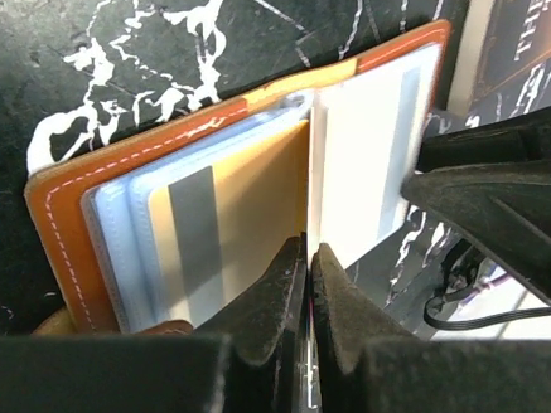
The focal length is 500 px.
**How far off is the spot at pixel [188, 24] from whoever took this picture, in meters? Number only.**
0.114

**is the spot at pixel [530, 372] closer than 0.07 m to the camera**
Yes

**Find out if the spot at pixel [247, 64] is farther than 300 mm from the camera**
No

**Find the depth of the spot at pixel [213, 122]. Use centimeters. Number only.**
12.7

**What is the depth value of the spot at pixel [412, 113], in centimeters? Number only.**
18.6

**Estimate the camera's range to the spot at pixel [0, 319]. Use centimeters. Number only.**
12.0

